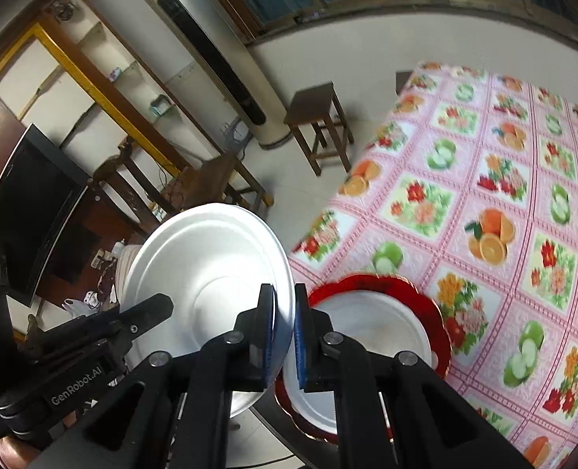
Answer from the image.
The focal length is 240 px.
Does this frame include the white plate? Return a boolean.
true
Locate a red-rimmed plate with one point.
433,310
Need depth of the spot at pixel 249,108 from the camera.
roughly 162.4 centimetres
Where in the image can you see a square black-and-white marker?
I'd need a view that shows the square black-and-white marker, and this one doesn't.
